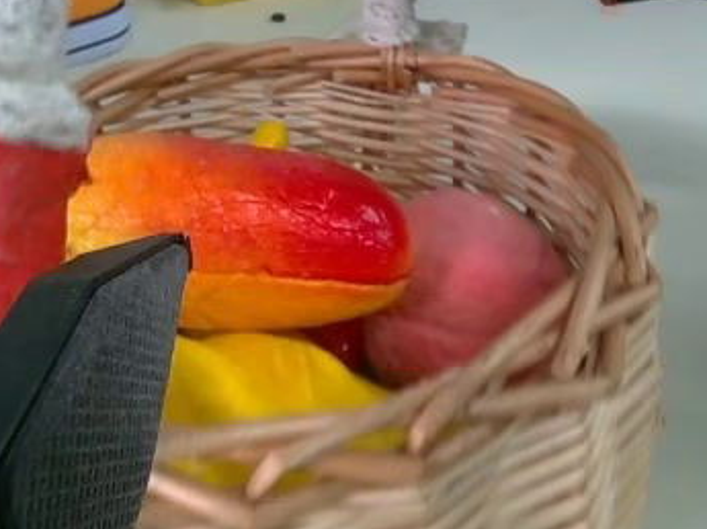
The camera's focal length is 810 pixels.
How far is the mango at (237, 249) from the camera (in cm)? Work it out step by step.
Actual size ≈ 5.1 cm
Opposite edges: (225, 330), (253, 146)
Size in pixels = √((253 - 225)² + (330 - 146)²) = 186 px
Distance from the camera = focal length · actual size / size in pixels = 810 · 5.1 / 186 = 22.2 cm
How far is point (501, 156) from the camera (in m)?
0.271
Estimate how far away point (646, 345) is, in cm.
16.9
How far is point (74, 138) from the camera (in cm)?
11.4
